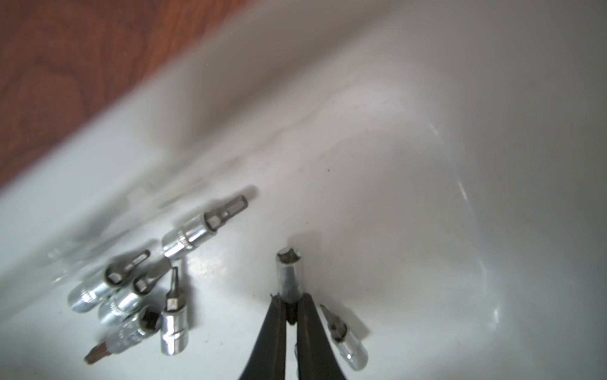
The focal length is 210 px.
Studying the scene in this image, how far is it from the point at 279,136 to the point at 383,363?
4.87 inches

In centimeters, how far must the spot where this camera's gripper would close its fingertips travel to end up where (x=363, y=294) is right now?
3.5

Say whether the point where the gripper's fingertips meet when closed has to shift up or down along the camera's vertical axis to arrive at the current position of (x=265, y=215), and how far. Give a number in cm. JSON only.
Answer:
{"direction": "up", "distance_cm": 4.0}

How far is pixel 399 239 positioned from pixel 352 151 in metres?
0.045

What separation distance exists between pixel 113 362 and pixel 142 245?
65 millimetres

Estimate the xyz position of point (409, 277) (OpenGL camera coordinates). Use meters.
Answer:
(0.056, -0.041, -0.103)

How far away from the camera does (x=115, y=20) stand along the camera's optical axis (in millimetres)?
70

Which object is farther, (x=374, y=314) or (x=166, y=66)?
(x=374, y=314)

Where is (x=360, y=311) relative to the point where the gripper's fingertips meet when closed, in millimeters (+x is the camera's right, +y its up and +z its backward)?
(32, -7, -11)

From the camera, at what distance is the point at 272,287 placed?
0.327 feet

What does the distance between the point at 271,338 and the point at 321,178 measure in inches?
2.18

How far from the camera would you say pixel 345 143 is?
84 millimetres

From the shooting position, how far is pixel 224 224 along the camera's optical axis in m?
0.088

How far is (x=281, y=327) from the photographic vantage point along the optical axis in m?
0.077

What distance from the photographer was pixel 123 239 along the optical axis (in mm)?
86

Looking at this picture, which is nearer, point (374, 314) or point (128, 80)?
point (128, 80)

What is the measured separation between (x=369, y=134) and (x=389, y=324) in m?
0.090

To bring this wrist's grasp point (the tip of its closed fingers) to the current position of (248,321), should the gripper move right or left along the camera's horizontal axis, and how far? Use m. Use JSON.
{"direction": "left", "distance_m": 0.023}

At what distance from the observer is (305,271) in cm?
9.9

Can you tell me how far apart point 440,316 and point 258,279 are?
3.71 inches

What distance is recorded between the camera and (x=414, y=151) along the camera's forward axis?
86mm

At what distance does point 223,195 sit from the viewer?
0.282 feet

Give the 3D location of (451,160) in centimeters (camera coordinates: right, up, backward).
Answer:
(6.4, 1.0, -8.7)

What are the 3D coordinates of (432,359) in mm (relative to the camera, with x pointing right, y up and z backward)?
(73, -84, -112)

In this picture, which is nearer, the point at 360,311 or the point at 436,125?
the point at 436,125
